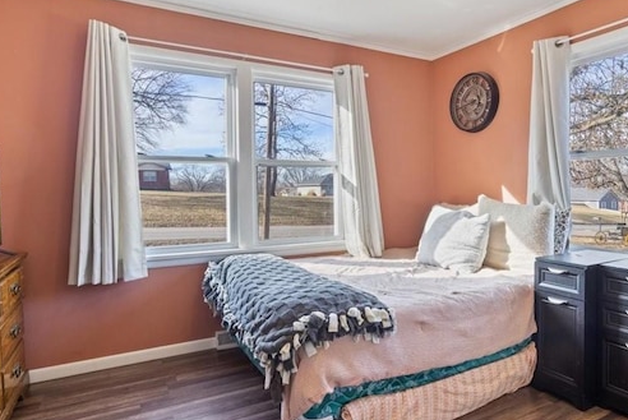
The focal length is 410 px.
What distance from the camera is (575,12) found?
2.70 metres

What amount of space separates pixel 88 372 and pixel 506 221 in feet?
9.94

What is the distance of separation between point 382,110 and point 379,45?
0.59 metres

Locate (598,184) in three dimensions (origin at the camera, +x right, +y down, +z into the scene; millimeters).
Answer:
(1991, -178, 2709)

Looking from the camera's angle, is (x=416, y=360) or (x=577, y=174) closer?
(x=416, y=360)

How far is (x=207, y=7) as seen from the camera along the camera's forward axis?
307 cm

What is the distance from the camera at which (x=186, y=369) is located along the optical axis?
2894mm

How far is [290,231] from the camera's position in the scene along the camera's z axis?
141 inches

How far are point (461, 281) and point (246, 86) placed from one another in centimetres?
218

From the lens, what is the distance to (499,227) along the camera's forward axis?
288 cm

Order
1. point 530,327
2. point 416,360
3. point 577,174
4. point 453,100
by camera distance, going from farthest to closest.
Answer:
point 453,100 > point 577,174 > point 530,327 > point 416,360

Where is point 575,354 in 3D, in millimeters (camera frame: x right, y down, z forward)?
(1432, 791, 2153)

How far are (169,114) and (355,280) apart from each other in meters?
1.88

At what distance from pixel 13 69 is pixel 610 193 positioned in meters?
3.94

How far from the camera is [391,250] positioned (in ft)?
12.2

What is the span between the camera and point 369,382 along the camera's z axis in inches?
74.4

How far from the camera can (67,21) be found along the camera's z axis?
2.78 meters

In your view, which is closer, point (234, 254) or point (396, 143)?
point (234, 254)

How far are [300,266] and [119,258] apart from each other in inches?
46.8

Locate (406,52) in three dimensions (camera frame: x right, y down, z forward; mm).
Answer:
(908, -1532, 3907)

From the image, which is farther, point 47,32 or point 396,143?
point 396,143

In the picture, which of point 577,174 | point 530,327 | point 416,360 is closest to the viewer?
point 416,360

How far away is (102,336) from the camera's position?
2945 millimetres
